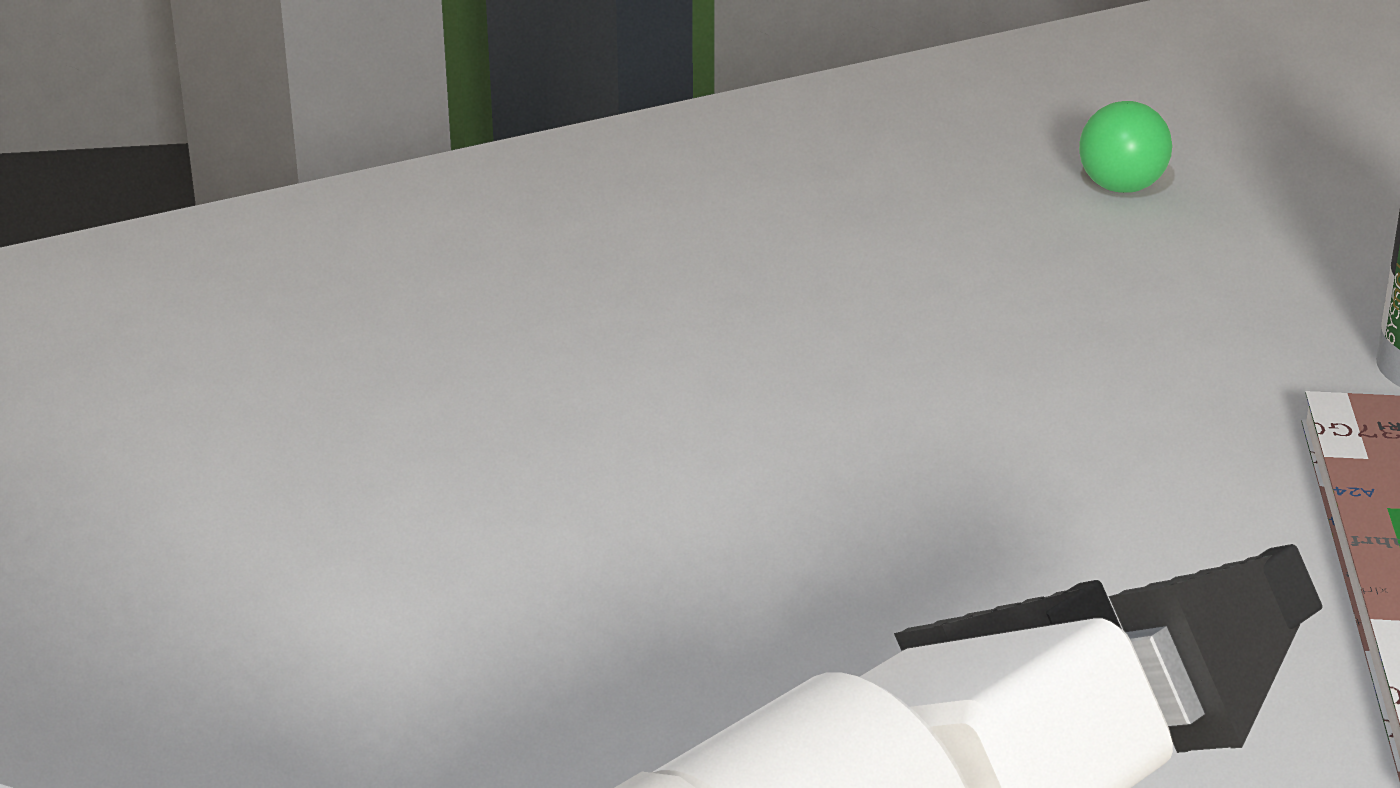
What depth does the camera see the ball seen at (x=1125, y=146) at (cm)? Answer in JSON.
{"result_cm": 99.3}

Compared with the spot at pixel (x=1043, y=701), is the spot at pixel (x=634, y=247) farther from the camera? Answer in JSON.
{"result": true}

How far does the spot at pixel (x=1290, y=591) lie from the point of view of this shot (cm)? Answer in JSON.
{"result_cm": 50.8}

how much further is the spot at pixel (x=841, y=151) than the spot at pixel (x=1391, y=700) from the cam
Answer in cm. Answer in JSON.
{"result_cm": 41.6}

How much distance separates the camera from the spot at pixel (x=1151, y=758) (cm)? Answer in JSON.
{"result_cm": 47.3}

